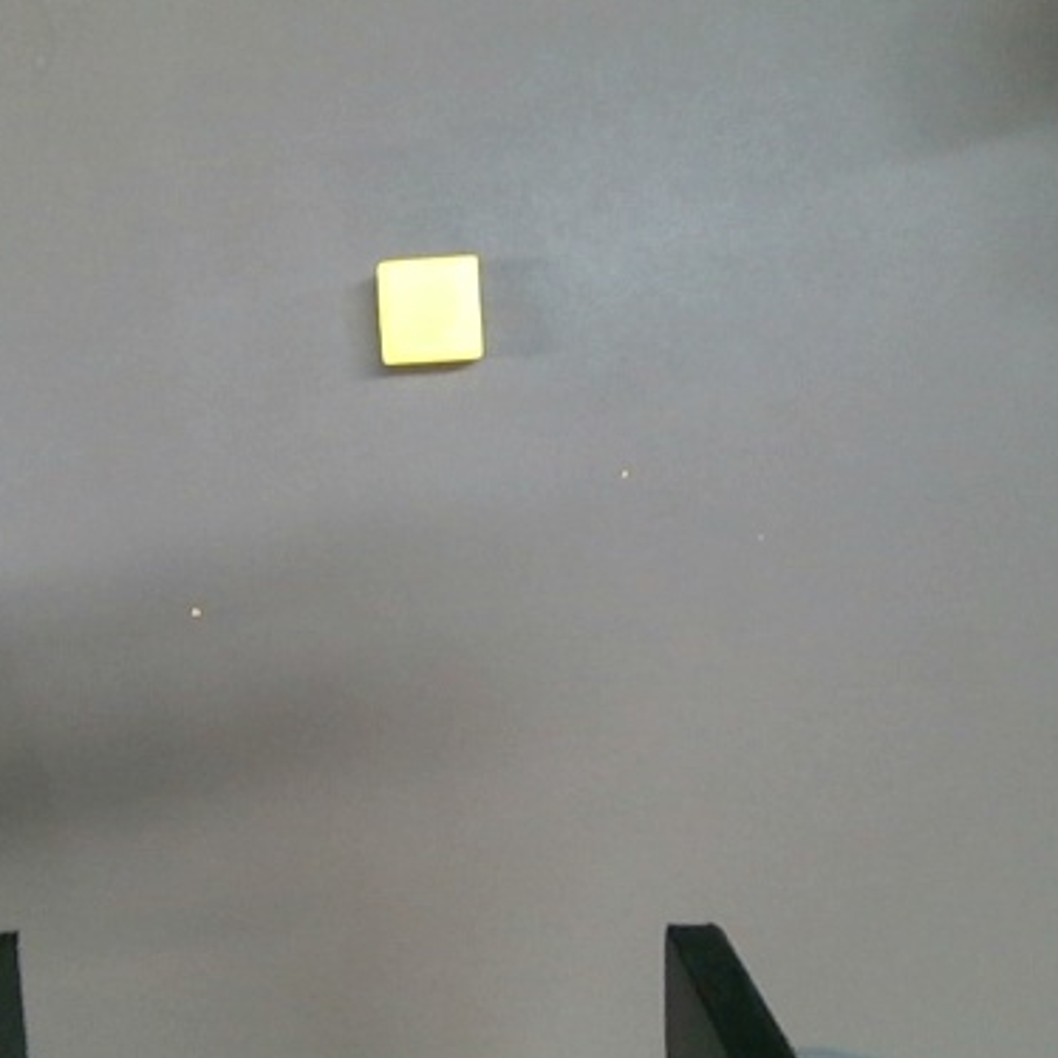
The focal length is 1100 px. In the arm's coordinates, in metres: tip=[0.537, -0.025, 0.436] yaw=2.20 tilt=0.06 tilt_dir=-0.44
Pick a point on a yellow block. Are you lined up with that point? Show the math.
Yellow block: pixel (431, 321)
Going straight down, the gripper lands at: (430, 544)
Error right in the picture ≈ 0.003 m
Error up in the picture ≈ 0.116 m
Picture right, in the arm's axes = (cos(yaw), sin(yaw)) = (cos(2.20), sin(2.20)) = (-0.589, 0.808)
Picture up, in the arm's axes = (-sin(yaw), cos(yaw)) = (-0.808, -0.589)
Move = error right * picture right + error up * picture up = 0.003 * (-0.589, 0.808) + 0.116 * (-0.808, -0.589) = (-0.095, -0.066) m
Target = tip + move = (0.537, -0.025) + (-0.095, -0.066) = (0.442, -0.091) m
Length of the move = sqrt((-0.095)^2 + (-0.066)^2) = 0.116 m
Lined up (within 0.02 m)? 0.116 >= 0.02, so no
